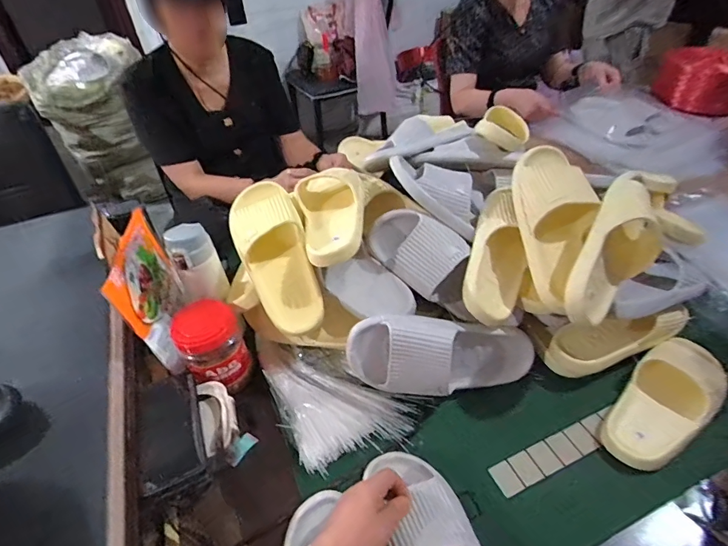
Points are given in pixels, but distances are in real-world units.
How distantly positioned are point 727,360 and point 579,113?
78.7 centimetres

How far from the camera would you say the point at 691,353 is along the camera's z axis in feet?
1.980

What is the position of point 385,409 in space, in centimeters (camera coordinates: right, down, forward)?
(3.1, 19.6, 59.5)

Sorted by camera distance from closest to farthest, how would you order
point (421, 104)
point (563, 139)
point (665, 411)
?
point (665, 411), point (563, 139), point (421, 104)

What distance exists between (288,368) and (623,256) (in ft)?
1.823

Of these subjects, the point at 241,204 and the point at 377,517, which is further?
the point at 241,204

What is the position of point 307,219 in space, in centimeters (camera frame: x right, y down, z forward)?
(-9.0, -8.5, 65.5)

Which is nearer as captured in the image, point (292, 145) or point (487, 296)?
point (487, 296)

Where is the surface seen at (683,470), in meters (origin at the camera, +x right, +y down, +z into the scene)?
(0.453, 0.280, 0.586)

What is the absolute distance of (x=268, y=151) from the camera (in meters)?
1.167

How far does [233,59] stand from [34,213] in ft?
2.297

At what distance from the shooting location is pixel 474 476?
0.537 metres

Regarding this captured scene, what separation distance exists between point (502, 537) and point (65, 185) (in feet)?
4.285

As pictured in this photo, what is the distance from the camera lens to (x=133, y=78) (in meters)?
1.013

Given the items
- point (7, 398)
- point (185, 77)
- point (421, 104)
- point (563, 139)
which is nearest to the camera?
point (7, 398)

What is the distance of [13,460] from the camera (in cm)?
47.2

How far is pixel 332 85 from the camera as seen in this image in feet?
7.753

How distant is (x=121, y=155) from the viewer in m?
2.179

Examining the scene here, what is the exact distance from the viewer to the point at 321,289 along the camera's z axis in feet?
2.008

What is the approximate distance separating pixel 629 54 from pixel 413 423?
5.888 feet

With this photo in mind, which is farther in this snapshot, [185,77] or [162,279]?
[185,77]

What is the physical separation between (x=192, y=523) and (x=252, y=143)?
934mm

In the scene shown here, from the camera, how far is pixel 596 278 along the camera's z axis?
1.741ft
